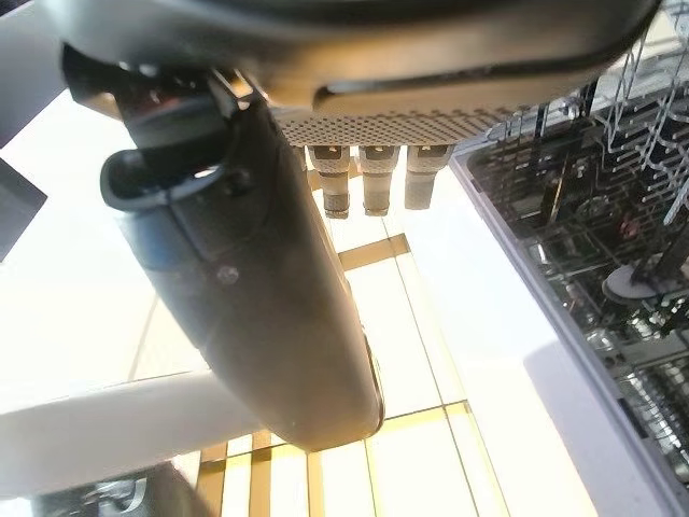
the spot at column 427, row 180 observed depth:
15.0 centimeters
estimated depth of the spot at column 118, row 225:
5.3 centimeters
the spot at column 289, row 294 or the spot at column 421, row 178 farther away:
the spot at column 421, row 178
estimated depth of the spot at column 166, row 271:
5.5 centimeters
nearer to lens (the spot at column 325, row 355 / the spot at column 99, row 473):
the spot at column 325, row 355
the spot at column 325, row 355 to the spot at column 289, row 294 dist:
2.0 centimeters
